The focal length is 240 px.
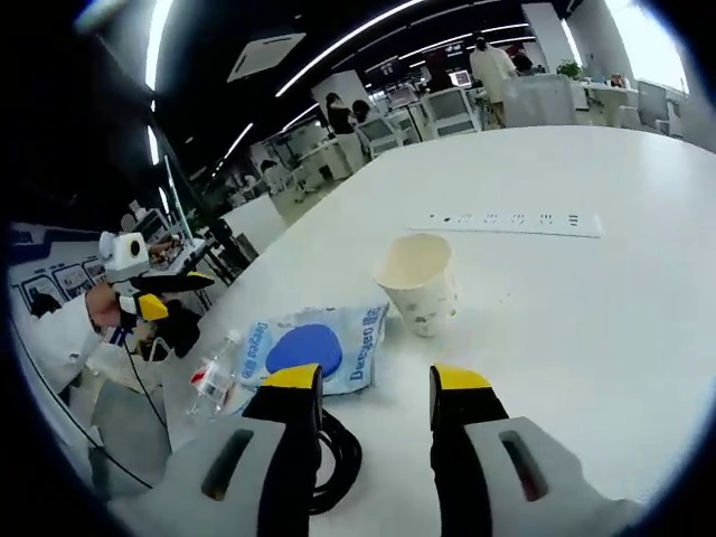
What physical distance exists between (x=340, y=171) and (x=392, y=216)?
13.132ft

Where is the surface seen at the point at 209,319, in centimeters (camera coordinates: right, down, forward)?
(-39.9, 14.6, 47.4)

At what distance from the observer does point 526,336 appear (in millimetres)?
167

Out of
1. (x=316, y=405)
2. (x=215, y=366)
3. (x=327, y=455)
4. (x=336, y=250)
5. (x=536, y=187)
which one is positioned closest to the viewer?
(x=316, y=405)

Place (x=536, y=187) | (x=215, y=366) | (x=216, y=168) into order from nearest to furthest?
(x=215, y=366)
(x=536, y=187)
(x=216, y=168)

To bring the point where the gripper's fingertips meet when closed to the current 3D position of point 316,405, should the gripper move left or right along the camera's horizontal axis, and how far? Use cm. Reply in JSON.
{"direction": "left", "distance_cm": 3.2}

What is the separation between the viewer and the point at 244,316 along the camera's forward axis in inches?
16.10

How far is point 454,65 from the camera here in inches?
83.11

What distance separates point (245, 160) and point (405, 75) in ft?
11.96

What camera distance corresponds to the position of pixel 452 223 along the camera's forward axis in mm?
344

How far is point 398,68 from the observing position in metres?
2.46

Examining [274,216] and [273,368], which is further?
[274,216]

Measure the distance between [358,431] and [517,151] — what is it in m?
0.62

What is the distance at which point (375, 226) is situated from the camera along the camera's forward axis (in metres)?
0.45

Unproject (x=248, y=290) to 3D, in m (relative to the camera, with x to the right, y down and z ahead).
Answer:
(-0.281, 0.068, 0.492)

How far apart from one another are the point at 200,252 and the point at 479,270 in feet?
1.93

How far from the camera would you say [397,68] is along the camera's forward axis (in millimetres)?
2466

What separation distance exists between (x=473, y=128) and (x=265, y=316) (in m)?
2.42

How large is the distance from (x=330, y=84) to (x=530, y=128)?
5323 mm

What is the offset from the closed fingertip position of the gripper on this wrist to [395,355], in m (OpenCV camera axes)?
(0.012, 0.037, 0.090)

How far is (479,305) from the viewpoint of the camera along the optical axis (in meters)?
0.22

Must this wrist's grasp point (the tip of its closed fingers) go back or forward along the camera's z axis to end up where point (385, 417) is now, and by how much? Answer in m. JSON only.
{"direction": "forward", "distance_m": 0.042}

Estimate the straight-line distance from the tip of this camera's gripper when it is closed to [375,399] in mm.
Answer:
93

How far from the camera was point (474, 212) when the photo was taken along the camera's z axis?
0.34 metres

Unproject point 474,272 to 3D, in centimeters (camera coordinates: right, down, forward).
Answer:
(11.9, 1.4, 25.3)

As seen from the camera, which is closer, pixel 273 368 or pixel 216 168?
pixel 273 368

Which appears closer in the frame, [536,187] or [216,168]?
[536,187]
